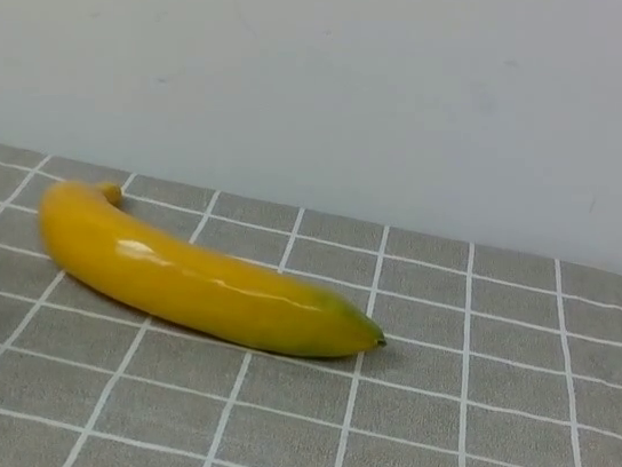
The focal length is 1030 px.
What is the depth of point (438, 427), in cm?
44.3
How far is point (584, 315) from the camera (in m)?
0.547
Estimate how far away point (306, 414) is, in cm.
43.8
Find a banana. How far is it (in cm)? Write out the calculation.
Position in the image: (200, 289)
Edge pixels: (40, 205), (345, 355)
Apparent span = sqrt((345 - 40)**2 + (355 - 205)**2) = 340 px
Physical span ~ 16.7 cm
Depth = focal length * physical span / apparent span = 1030 * 16.7 / 340 = 50.6 cm
